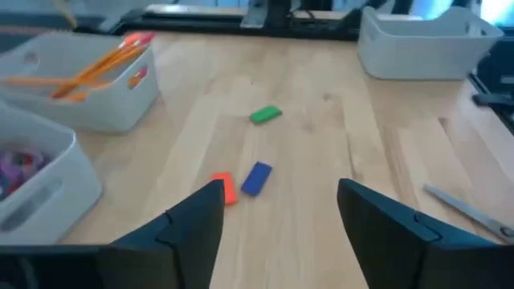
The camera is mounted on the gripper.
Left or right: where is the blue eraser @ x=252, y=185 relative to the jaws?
left

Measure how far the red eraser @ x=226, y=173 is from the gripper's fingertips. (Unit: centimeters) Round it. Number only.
21

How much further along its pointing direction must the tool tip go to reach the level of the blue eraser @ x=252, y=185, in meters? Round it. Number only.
0.17

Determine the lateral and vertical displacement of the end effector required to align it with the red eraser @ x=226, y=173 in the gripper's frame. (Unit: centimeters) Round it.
left: 5, then down: 8

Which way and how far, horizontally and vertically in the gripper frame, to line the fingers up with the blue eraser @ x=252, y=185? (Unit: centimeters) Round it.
left: 2, then down: 9

